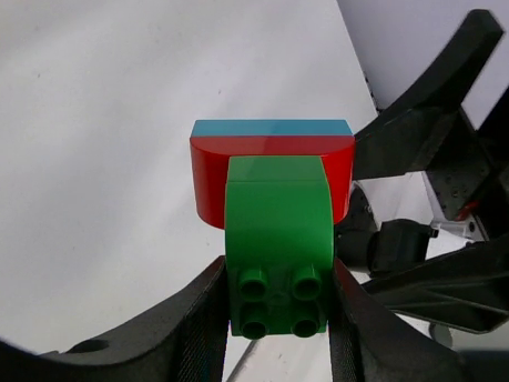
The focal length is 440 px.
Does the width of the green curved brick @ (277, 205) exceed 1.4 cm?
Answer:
Yes
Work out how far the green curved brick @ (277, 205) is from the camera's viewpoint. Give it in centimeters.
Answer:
12.9 cm
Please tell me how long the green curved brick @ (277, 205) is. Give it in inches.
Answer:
2.3 in
